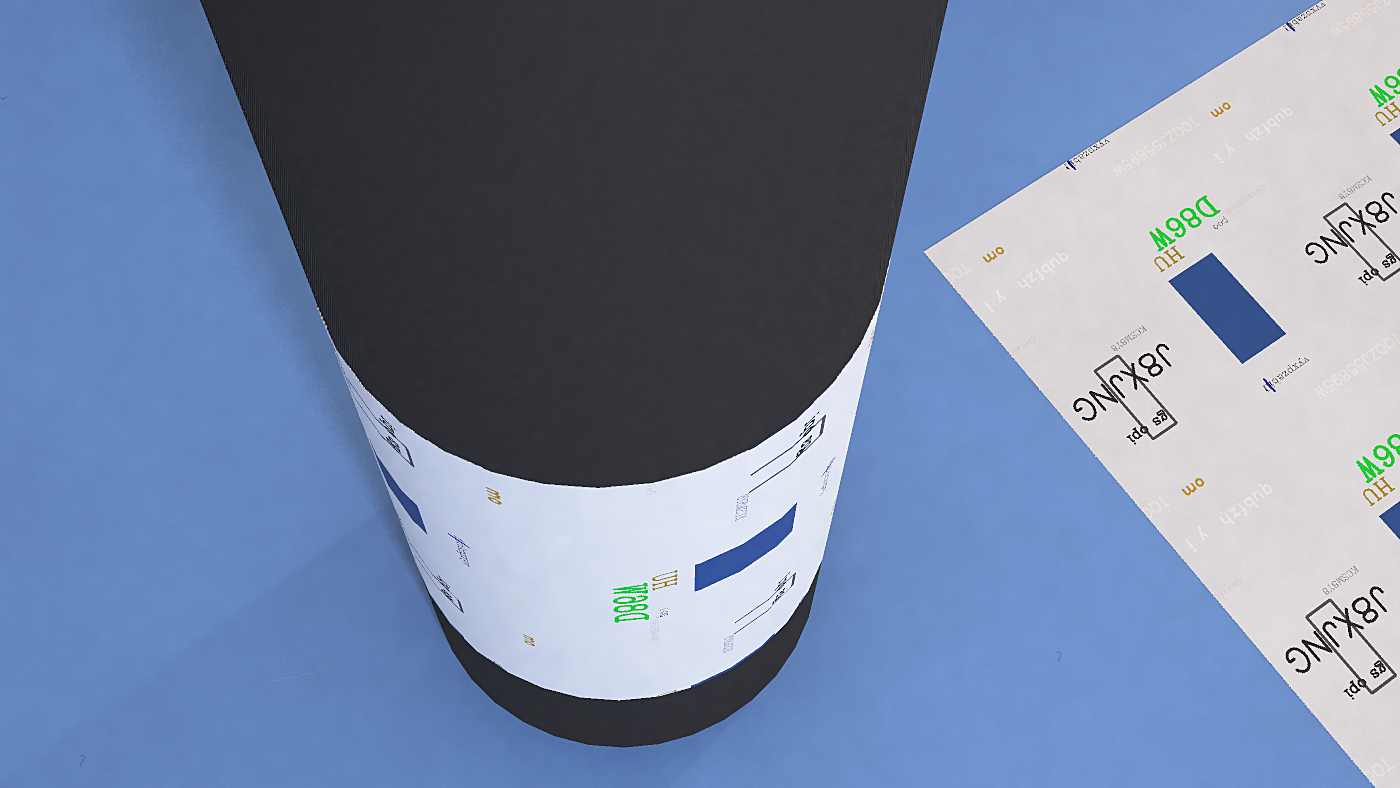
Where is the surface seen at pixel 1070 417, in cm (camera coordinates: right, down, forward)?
(8.7, 0.6, 43.5)

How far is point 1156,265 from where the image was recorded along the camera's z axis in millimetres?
452

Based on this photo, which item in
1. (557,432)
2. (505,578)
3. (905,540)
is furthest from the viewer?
(905,540)

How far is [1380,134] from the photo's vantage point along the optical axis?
0.468 m

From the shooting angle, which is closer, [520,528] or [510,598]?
[520,528]

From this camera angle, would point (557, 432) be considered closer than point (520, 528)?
Yes

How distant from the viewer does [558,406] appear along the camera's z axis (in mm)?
235

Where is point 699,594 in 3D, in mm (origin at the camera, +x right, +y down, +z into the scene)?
(0, 34, 313)

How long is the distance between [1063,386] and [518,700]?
5.90 inches

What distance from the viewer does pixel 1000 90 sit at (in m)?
0.472

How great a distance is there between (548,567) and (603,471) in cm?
4.4

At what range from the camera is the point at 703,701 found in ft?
1.249

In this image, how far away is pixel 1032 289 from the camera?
44.9 centimetres

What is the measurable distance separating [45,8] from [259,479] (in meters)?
0.148

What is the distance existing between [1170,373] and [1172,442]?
0.018 metres

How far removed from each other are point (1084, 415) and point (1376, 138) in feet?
0.366

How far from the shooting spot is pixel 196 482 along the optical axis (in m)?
0.425

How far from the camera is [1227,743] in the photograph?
40.4 cm

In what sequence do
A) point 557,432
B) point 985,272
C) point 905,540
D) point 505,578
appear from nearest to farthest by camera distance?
point 557,432 → point 505,578 → point 905,540 → point 985,272

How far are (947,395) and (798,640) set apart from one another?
0.231 ft

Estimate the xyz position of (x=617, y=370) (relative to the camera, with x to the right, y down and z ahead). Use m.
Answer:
(-0.010, -0.003, 0.225)

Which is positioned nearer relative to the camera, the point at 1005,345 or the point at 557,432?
the point at 557,432

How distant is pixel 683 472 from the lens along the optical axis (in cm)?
26.0
